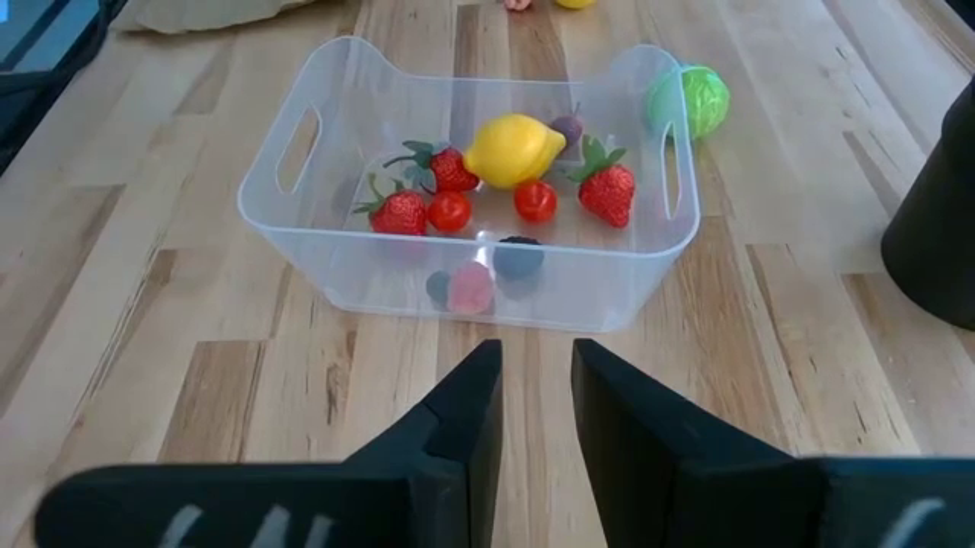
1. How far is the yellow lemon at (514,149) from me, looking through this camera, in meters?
roughly 0.276 meters
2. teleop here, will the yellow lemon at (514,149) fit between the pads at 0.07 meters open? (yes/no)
yes
